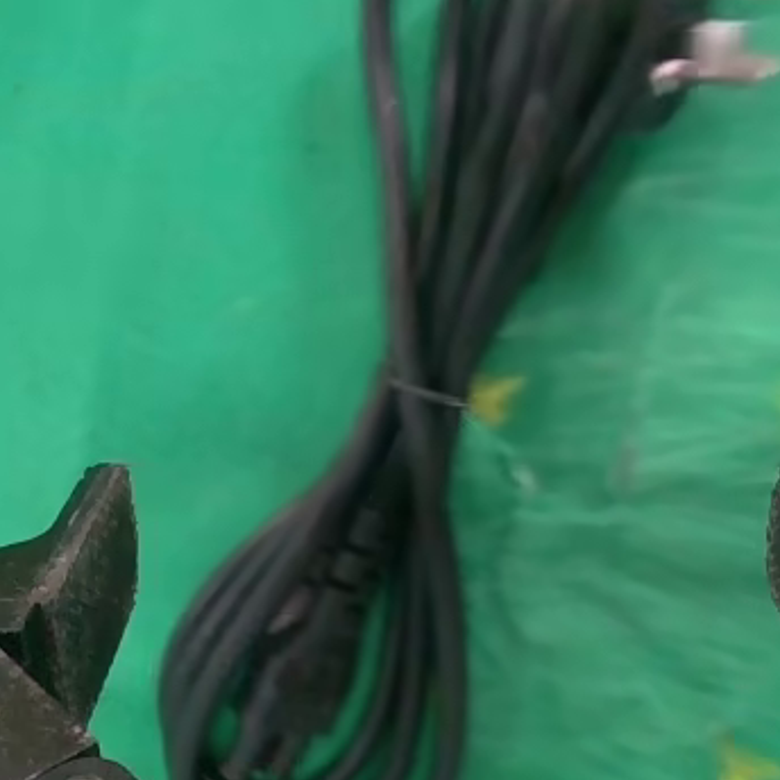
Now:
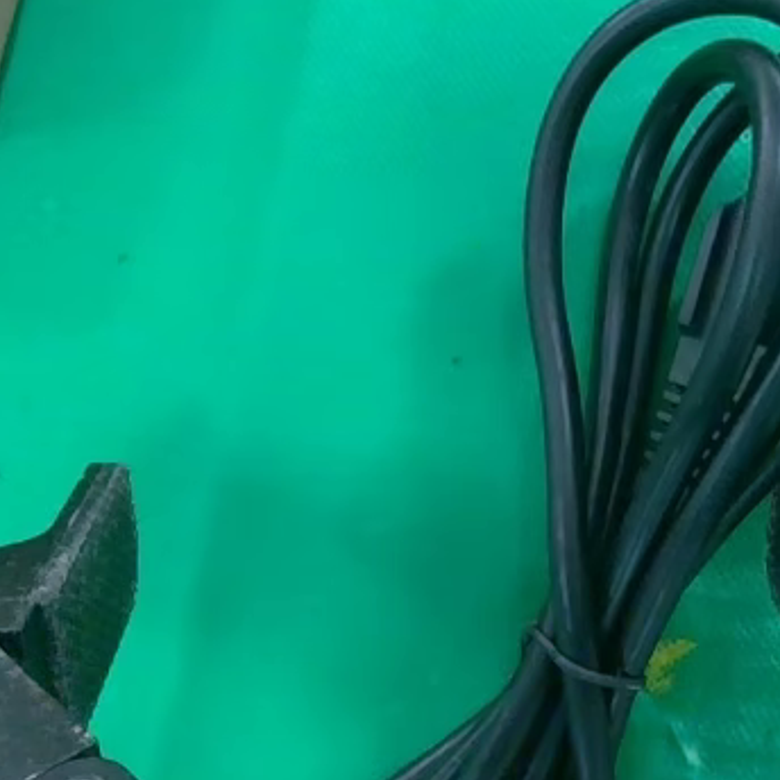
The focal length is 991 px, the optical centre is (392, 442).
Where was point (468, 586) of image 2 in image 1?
[332, 345]
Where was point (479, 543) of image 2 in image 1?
[340, 306]
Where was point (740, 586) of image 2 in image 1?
[559, 324]
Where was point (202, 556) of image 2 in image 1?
[106, 341]
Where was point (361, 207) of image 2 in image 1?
[228, 18]
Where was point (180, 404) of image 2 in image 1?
[80, 208]
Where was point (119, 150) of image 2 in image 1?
out of view
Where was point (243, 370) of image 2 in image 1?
[133, 172]
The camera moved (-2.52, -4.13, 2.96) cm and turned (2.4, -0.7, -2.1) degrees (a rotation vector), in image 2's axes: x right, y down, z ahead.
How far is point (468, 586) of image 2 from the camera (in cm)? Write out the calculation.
In image 1: (332, 345)
Lens distortion: small
With the camera's turn undone = (332, 345) rotated by (-2.4, 0.7, 2.1) degrees = (347, 385)
Disparity in y = 385 - 586 = -201 px
Pixels from centre = 385 - 442 = -57 px
Depth = (focal length * move down - pixels from centre * move ahead) / disparity = (991 * (-4.13) - (-57) * 2.96) / (-201) = (-4092.83 - (-168.72)) / (-201) = -3924.11 / (-201) = 19.5 cm
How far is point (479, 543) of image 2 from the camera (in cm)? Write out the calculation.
In image 1: (340, 306)
Lens distortion: small
With the camera's turn undone = (340, 306) rotated by (-2.4, 0.7, 2.1) degrees = (357, 347)
Disparity in y = 347 - 543 = -196 px
Pixels from centre = 347 - 442 = -95 px
Depth = (focal length * move down - pixels from centre * move ahead) / disparity = (991 * (-4.13) - (-95) * 2.96) / (-196) = (-4092.83 - (-281.2)) / (-196) = -3811.63 / (-196) = 19.4 cm
